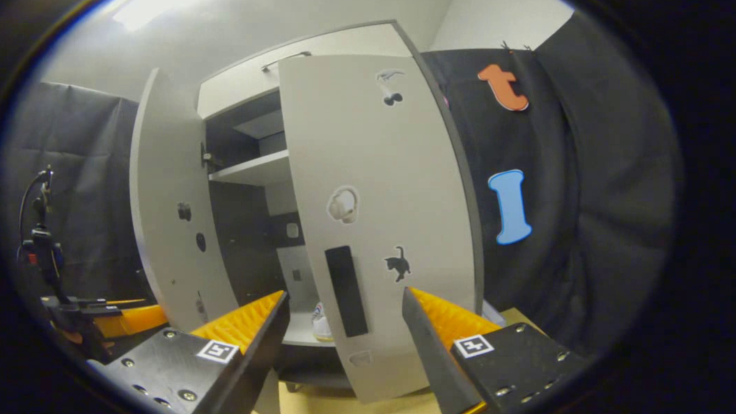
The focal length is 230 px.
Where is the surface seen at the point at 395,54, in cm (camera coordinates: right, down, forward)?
(6.7, -35.1, 35.3)

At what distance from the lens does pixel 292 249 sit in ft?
2.155

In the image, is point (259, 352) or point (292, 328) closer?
point (259, 352)

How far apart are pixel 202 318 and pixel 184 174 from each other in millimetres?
304

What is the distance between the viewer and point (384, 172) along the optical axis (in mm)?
281

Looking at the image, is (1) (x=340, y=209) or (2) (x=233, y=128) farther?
(2) (x=233, y=128)

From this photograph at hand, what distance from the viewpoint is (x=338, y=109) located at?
26.9 cm

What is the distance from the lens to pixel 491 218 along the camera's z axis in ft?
2.468

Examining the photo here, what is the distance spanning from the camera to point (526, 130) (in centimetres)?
67.6

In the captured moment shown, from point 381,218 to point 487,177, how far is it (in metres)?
0.655

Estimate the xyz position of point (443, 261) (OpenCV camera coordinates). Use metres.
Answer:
(0.109, 0.088, 0.296)

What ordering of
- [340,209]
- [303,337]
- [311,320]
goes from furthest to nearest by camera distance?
[311,320], [303,337], [340,209]

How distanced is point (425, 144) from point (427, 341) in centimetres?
27.7

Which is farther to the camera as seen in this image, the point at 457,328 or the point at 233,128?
the point at 233,128

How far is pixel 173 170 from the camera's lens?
0.910 feet

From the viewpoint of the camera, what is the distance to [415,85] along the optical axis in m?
0.302

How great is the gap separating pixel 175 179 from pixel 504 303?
1.157 m

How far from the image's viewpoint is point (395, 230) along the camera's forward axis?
0.282 metres

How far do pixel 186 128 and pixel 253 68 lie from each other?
22.3 centimetres

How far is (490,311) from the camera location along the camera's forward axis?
0.534 meters

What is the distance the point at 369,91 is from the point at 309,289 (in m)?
0.646

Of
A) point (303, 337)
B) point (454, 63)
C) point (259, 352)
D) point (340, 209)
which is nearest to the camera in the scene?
point (259, 352)

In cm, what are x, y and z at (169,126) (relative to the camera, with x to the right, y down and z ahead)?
(-36.7, -17.1, 26.5)
